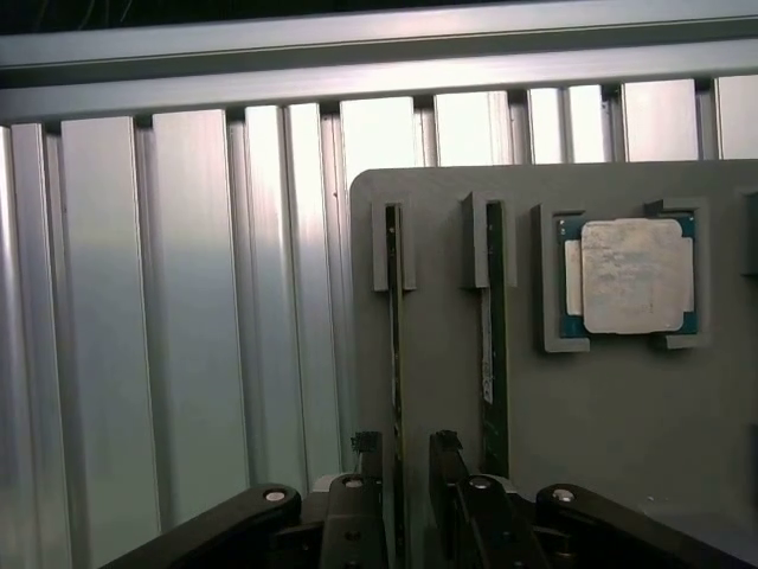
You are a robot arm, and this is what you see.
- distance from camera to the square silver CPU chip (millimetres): 174
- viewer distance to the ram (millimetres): 178
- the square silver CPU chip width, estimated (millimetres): 42
